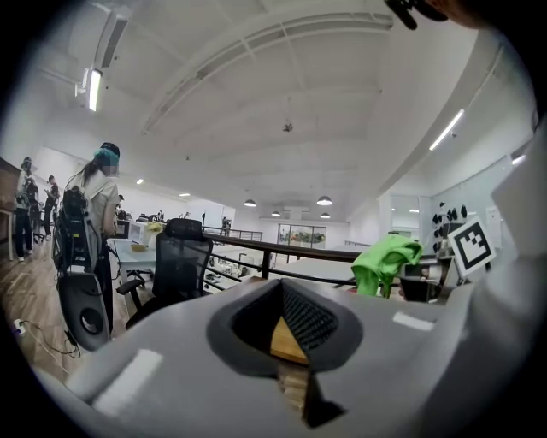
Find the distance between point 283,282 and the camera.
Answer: Roughly 0.097 m
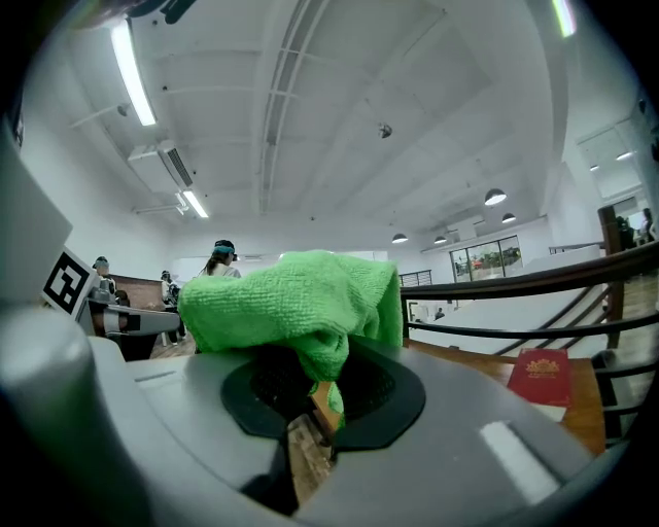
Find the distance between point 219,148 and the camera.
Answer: Roughly 2.035 m
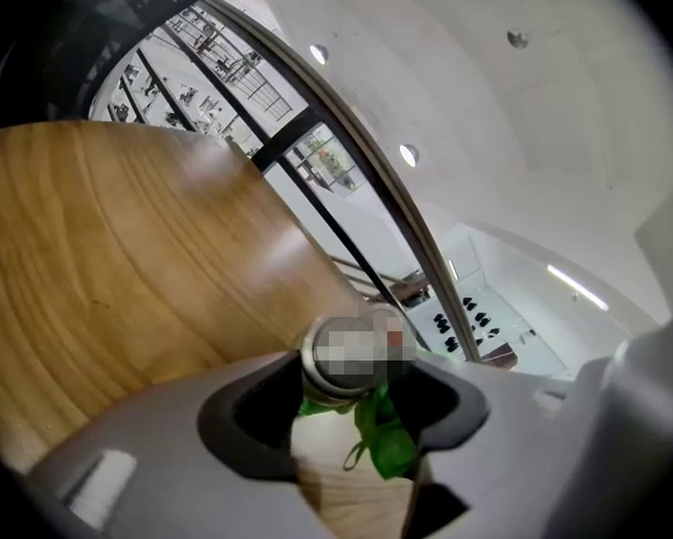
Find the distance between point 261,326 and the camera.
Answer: Roughly 0.179 m
